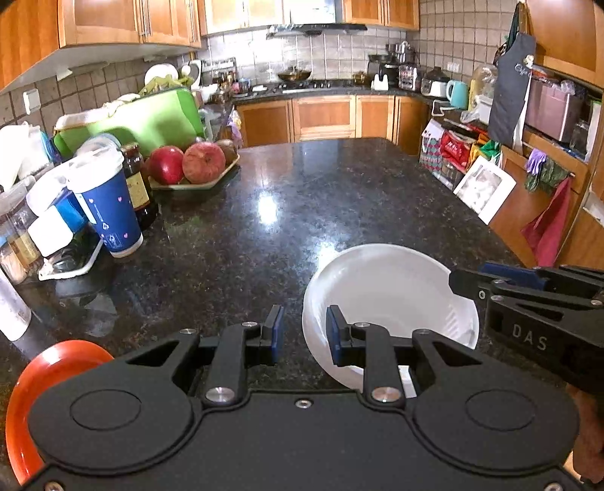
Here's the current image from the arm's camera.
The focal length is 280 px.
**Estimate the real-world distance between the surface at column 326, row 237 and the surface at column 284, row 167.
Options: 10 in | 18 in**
10 in

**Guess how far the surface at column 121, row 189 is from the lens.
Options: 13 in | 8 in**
13 in

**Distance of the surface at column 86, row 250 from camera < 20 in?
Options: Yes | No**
Yes

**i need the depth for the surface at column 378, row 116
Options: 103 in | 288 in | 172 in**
103 in

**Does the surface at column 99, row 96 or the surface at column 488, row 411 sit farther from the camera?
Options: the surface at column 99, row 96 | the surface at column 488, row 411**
the surface at column 99, row 96

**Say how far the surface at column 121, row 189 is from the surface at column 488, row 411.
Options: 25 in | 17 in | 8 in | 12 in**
17 in

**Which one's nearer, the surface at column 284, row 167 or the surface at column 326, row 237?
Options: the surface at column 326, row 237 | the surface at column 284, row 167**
the surface at column 326, row 237

